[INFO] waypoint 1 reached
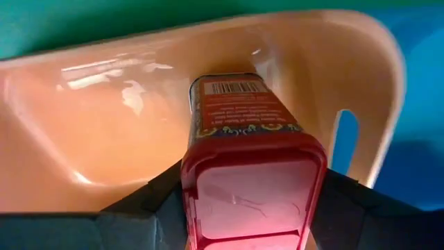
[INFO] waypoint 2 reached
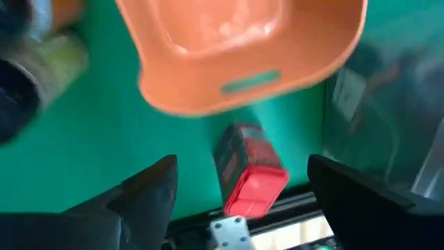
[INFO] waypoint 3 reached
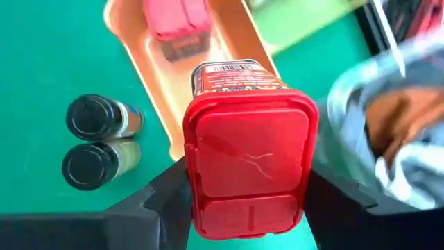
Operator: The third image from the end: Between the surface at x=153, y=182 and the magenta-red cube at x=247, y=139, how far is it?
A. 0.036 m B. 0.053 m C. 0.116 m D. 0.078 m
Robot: A
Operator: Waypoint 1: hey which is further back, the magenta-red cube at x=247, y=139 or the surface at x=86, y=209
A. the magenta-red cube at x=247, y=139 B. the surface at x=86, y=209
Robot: B
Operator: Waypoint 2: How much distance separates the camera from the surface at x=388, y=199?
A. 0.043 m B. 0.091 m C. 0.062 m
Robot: C
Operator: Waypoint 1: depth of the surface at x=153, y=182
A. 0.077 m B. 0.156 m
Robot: A
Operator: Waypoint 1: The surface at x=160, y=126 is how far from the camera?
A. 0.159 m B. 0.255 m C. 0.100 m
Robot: A
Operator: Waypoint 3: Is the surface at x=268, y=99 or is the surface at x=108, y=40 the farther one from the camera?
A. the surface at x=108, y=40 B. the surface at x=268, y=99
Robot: A
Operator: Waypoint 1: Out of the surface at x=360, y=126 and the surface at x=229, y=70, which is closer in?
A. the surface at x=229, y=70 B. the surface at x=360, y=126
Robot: B
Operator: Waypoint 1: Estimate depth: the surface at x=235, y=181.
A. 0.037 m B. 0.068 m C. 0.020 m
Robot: B
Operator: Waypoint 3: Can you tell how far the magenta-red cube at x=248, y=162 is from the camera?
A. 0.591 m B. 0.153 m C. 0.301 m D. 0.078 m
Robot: D
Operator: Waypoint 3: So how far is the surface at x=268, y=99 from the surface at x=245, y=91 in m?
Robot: 0.008 m.
